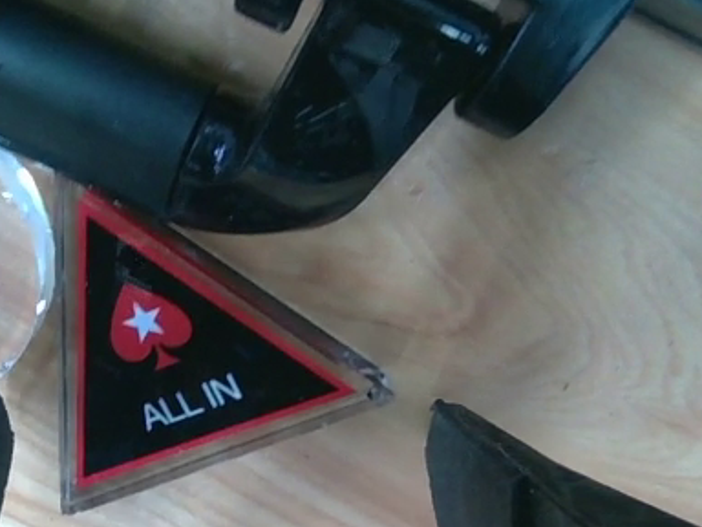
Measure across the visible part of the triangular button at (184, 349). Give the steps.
Actual span: about 5.2 cm
Opposite edges: (62, 350), (347, 348)
Span in pixels = sqrt((347 - 62)^2 + (350 - 348)^2) = 285 px
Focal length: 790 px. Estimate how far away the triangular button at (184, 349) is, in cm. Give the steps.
Distance = focal length * actual span / span in pixels = 790 * 5.2 / 285 = 14.4 cm
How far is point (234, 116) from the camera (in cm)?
10.6
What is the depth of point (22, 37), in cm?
10.5
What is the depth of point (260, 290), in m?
0.142
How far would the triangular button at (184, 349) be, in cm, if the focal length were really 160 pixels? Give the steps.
Distance = focal length * actual span / span in pixels = 160 * 5.2 / 285 = 2.9 cm
